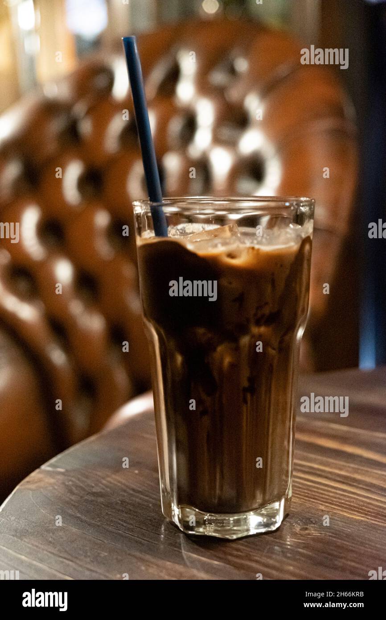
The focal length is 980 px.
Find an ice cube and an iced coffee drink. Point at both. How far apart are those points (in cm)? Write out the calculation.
Ice cube: pixel (213, 238), depth ≈ 44.3 cm
Iced coffee drink: pixel (224, 354), depth ≈ 45.4 cm
Offset in the image plane ≈ 5.4 cm
Depth offset = 45.4 - 44.3 = 1.1 cm
Distance = sqrt(offset in the image plane^2 + depth offset^2) = sqrt(5.4^2 + 1.1^2) = 5.5 cm
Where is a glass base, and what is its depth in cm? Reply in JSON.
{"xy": [229, 521], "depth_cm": 45.7}
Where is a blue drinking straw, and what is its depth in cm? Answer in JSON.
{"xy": [144, 135], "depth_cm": 46.8}
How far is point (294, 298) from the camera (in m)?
0.466
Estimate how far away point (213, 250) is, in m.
0.445
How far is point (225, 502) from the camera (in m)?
0.459
